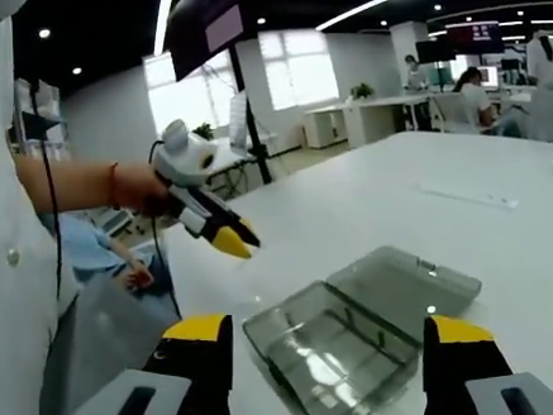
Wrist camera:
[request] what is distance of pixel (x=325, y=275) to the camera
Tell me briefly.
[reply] From the viewpoint of this photo, pixel (x=325, y=275) is 0.404 metres away.
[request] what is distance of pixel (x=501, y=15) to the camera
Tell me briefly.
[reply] From the viewpoint of this photo, pixel (x=501, y=15) is 2.976 metres away.
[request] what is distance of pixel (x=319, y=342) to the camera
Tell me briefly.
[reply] From the viewpoint of this photo, pixel (x=319, y=342) is 0.286 metres away.
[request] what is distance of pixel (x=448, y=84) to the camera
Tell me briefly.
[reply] From the viewpoint of this photo, pixel (x=448, y=84) is 2.828 metres away.
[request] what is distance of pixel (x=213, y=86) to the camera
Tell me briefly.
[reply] From the viewpoint of this photo, pixel (x=213, y=86) is 4.639 metres away.
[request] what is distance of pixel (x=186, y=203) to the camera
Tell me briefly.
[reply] From the viewpoint of this photo, pixel (x=186, y=203) is 0.323 metres away.
